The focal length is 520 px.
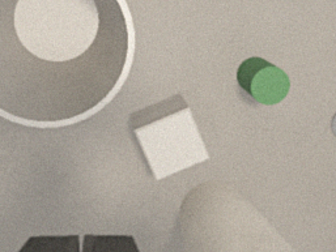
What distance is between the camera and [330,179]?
375 mm

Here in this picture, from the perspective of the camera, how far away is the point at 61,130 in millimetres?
335

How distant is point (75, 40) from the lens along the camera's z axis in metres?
0.314

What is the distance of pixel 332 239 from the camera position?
1.282ft

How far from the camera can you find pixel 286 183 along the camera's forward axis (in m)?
0.371

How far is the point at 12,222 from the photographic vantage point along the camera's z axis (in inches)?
13.80

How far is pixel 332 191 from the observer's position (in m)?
0.378
